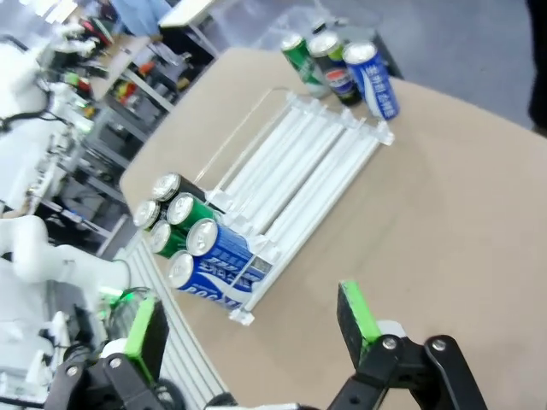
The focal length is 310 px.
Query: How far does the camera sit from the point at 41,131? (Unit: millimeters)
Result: 2227 mm
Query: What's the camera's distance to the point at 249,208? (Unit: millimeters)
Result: 553 mm
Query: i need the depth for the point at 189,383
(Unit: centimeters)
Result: 64.2 cm
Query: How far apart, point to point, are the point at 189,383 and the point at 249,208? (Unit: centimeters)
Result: 45.0 cm
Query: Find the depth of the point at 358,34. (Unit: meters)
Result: 1.266 m
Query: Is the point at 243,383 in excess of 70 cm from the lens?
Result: No
